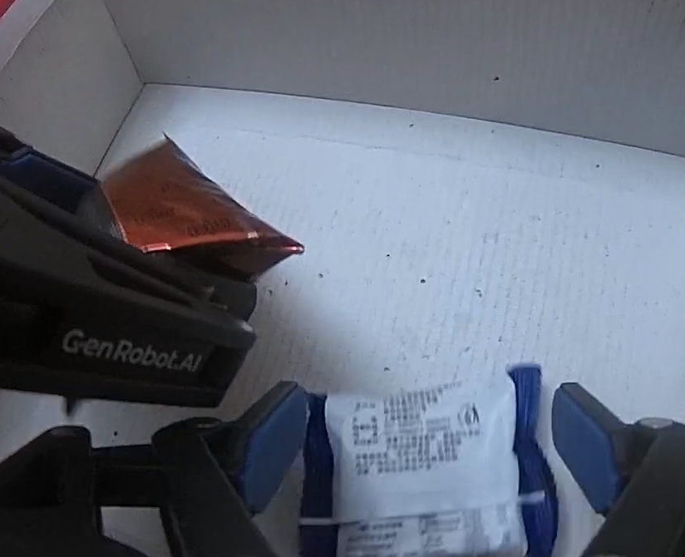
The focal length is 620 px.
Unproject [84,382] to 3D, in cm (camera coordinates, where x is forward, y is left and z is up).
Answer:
(9.3, 4.2, -1.7)

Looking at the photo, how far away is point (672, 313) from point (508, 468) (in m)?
0.089

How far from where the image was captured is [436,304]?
0.224 metres

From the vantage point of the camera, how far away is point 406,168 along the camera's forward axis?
25.2 centimetres

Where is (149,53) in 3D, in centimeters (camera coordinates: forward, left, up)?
(27.7, 9.7, 10.7)

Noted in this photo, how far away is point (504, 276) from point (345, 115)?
0.338 feet

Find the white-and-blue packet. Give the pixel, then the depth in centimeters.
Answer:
(424,451), 18.2 centimeters

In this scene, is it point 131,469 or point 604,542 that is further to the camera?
point 131,469

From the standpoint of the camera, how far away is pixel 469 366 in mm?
212

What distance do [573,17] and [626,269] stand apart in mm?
96

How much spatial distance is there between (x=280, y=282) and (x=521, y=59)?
0.414 feet

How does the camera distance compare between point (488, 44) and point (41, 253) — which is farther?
point (488, 44)

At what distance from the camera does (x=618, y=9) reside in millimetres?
183

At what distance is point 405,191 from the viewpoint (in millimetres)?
247

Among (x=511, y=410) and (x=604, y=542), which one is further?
(x=511, y=410)

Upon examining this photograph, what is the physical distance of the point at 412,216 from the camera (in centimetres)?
24.2

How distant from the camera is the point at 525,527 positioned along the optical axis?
16.9cm

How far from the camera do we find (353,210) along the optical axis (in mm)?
247
